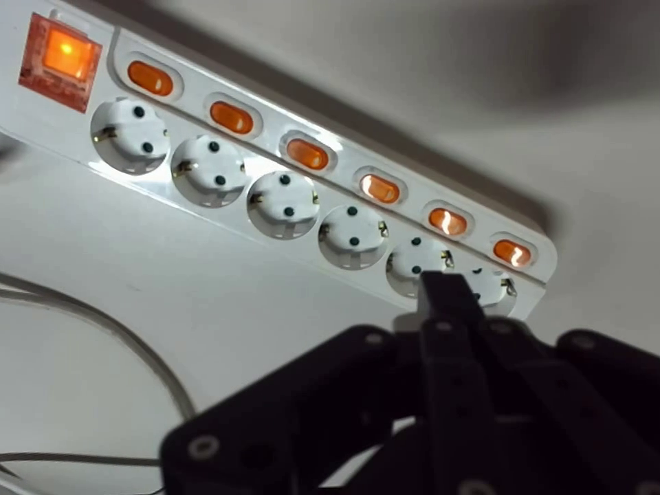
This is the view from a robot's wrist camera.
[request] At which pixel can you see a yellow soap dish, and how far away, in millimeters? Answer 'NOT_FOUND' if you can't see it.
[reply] NOT_FOUND
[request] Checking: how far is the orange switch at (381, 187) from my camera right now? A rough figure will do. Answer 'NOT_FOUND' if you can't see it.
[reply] The depth is 270 mm.
